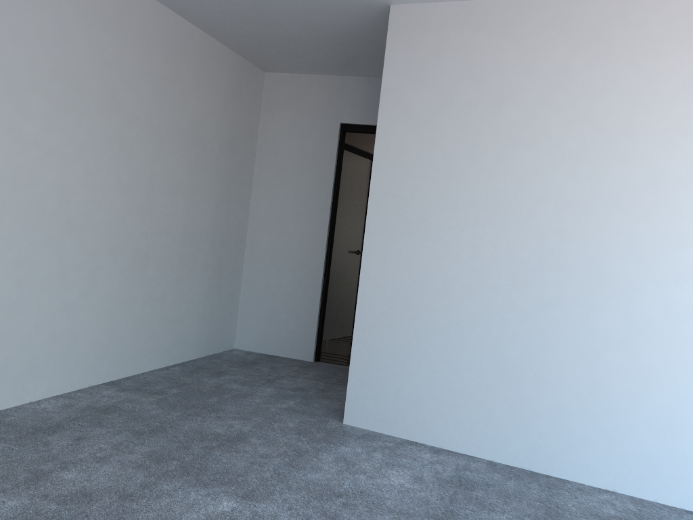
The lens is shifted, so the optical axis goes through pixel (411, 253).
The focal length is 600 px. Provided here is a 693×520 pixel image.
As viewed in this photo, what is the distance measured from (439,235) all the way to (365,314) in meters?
0.65

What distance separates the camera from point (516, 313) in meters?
3.17

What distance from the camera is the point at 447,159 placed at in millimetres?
3350

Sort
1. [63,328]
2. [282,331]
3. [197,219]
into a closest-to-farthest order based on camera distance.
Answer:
[63,328], [197,219], [282,331]

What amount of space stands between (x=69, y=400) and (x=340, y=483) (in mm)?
1788

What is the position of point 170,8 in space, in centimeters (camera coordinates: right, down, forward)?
(-163, -165, 401)

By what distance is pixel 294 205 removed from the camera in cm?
525

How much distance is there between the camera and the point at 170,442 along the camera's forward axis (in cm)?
293

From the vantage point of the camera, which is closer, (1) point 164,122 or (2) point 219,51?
(1) point 164,122

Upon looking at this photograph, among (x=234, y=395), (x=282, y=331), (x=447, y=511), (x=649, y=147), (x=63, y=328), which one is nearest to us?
(x=447, y=511)

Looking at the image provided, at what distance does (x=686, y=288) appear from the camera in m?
2.86

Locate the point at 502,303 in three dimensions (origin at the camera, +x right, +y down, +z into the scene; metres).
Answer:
(0.49, 0.27, 3.20)

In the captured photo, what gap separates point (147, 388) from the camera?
12.5 feet

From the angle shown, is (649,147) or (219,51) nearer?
(649,147)

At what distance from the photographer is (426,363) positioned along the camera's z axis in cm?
336

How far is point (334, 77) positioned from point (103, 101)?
2.11 m

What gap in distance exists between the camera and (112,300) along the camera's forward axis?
3.80 m

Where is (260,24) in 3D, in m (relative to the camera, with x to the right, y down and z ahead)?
(-1.05, -1.59, 4.12)

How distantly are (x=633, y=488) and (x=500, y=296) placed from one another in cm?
114

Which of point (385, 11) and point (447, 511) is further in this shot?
point (385, 11)

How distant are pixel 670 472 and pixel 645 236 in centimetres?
114

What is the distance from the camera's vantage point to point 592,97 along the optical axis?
3.06 m

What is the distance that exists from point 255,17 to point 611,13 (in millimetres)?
2311
